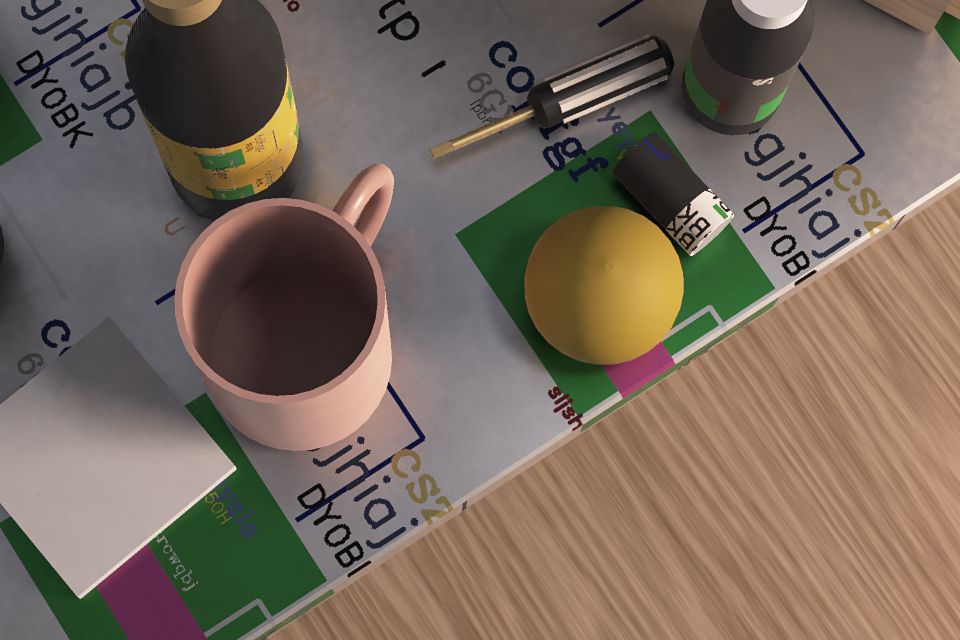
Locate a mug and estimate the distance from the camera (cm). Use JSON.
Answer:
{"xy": [291, 314], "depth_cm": 99.9}

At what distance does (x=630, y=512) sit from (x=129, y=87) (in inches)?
37.34

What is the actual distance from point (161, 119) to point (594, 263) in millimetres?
186

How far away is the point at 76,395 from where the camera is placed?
3.232 feet

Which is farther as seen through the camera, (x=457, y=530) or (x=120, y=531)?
(x=457, y=530)

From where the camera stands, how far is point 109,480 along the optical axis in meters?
0.98

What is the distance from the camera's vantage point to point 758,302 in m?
1.01

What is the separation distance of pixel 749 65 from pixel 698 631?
100.7 cm

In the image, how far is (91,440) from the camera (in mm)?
981

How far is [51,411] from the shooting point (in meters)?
0.98

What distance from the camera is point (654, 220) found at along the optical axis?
1.01 metres

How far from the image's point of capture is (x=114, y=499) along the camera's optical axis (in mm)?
976

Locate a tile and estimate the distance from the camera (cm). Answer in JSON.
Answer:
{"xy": [101, 457], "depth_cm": 98.0}

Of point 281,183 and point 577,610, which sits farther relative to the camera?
point 577,610

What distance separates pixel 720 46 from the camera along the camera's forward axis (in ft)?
3.06

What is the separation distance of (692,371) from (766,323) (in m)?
0.07

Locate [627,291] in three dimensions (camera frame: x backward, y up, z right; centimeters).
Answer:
(-94.2, 1.2, 6.0)

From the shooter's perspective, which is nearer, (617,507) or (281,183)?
(281,183)

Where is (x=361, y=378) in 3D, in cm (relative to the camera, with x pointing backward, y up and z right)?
(-90.6, -2.3, -4.6)
